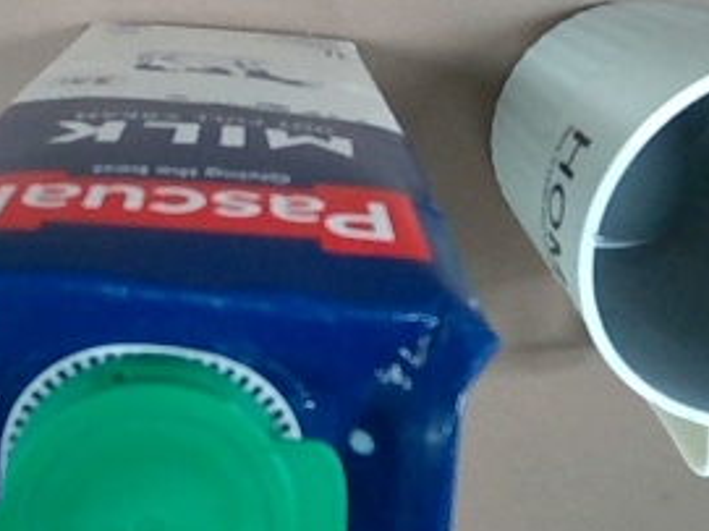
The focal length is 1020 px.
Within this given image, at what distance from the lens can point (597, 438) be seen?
0.340 m

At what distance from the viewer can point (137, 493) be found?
0.326 ft

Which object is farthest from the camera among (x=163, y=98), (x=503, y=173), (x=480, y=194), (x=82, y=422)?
(x=480, y=194)

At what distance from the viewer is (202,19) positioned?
0.280 meters

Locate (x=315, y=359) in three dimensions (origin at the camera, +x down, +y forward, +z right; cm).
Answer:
(1.0, 10.6, -0.4)

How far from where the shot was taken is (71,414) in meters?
0.097

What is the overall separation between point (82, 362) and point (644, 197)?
23.7cm

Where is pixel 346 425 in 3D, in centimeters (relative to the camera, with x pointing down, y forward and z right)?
(1.6, 10.7, -0.1)

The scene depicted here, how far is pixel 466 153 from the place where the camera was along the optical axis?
0.987 feet

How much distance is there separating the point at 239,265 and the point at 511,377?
0.230 meters

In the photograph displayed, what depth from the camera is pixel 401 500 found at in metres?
0.110

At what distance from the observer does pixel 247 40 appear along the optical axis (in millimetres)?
265

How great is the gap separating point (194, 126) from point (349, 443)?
7.8 centimetres

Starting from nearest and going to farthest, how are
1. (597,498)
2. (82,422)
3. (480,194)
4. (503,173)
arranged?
(82,422)
(503,173)
(480,194)
(597,498)

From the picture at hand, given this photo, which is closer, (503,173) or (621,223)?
(503,173)

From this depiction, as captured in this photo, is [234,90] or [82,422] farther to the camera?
[234,90]

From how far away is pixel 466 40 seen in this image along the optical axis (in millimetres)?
289

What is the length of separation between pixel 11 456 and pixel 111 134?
71mm

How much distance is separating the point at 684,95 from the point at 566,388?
0.148 m

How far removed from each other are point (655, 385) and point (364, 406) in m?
0.137

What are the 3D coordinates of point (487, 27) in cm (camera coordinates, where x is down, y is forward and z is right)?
(-6.7, 28.8, 3.7)

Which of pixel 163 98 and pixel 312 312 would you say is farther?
pixel 163 98

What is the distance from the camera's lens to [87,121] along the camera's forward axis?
16.3cm
